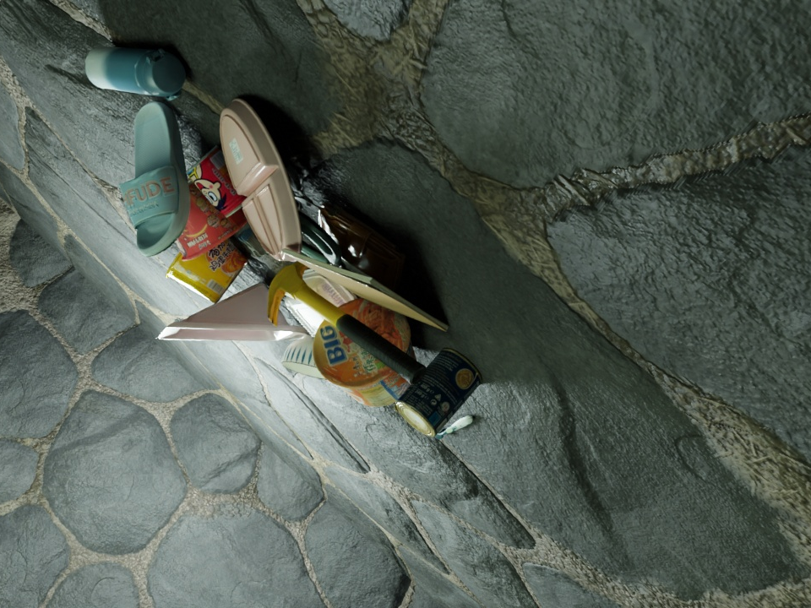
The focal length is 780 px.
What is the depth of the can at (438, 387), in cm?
111.9
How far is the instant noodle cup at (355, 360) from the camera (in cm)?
117.7
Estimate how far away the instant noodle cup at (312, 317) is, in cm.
129.9
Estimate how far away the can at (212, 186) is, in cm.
119.5
